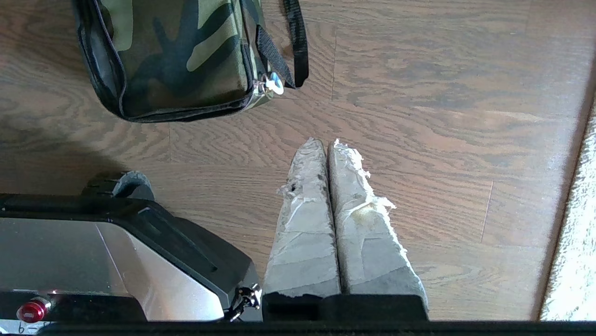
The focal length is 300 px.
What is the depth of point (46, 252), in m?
0.342
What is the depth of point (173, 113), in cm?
38.8
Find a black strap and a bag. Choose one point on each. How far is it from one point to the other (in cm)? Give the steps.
Black strap: pixel (270, 55), depth: about 41.3 cm
Bag: pixel (183, 59), depth: about 37.6 cm
Gap across the image: about 10.9 cm
Depth gap = 41.3 - 37.6 = 3.7 cm
Distance = sqrt(gap across the image^2 + depth gap^2) = sqrt(10.9^2 + 3.7^2) = 11.5 cm
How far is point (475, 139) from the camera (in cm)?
54.6
